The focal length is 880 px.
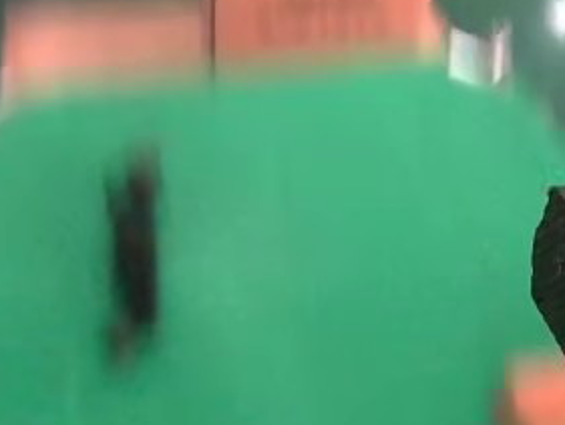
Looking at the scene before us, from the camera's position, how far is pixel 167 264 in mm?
649

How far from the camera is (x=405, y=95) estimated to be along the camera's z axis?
2.606ft

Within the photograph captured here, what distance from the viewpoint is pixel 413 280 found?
0.650 m

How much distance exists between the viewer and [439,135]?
0.760m

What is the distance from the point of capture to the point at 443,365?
600mm

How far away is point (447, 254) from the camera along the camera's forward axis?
669 mm

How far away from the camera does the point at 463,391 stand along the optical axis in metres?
0.589
